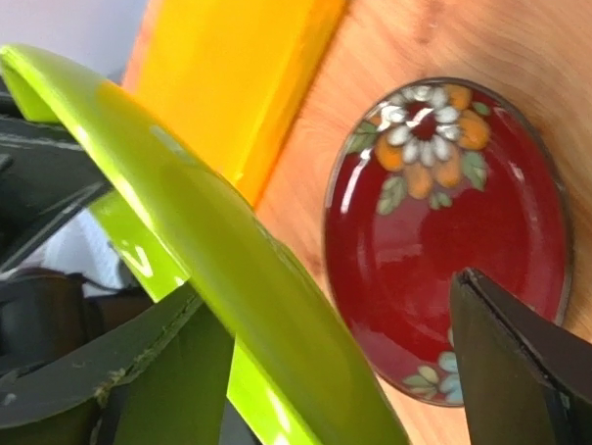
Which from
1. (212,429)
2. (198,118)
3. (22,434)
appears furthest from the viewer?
(198,118)

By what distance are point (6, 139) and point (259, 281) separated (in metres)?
0.096

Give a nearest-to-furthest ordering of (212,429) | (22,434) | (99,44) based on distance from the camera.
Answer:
(22,434)
(212,429)
(99,44)

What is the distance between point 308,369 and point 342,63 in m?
0.315

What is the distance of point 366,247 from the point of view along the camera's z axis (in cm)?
35.3

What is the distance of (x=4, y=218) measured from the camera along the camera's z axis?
0.201 metres

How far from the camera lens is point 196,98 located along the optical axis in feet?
1.702

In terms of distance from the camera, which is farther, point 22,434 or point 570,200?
point 570,200

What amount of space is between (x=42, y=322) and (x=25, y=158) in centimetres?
33.5

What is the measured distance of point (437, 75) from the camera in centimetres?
32.4

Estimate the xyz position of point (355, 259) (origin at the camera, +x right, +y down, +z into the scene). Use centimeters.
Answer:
(3.5, 2.0, 35.6)

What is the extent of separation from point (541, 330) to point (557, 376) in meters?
0.019

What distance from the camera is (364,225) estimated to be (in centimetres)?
35.2

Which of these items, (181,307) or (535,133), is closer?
(181,307)

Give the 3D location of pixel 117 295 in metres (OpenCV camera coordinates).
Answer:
(-0.152, 0.062, 0.558)

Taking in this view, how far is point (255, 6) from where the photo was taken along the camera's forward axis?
43.5cm

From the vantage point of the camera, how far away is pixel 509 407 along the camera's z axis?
9.5 centimetres

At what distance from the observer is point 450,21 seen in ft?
1.038

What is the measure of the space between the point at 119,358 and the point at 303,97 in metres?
0.343

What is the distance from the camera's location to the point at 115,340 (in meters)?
0.101

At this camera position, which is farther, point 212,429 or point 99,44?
point 99,44

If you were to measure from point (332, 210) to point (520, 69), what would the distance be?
0.425 ft

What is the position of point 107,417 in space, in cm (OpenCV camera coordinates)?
(-2.1, 2.2, 7.4)
